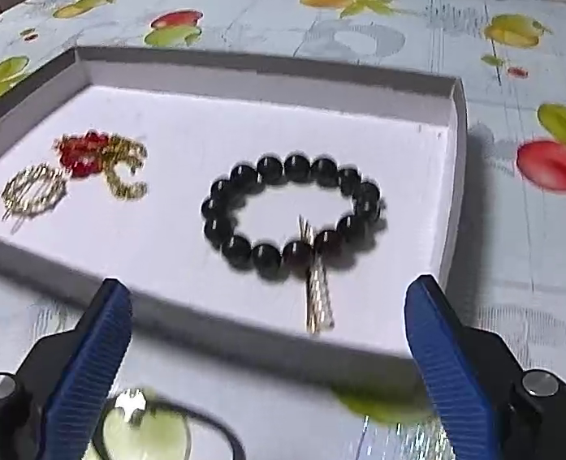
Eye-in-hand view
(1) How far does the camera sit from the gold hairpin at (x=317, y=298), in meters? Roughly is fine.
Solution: 0.22
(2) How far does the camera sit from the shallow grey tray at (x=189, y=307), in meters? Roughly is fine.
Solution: 0.17
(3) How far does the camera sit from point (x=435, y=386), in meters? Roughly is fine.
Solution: 0.10
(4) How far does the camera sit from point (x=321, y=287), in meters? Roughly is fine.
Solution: 0.22
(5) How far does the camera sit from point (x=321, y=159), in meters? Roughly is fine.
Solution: 0.27
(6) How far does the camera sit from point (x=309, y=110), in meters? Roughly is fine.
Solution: 0.32
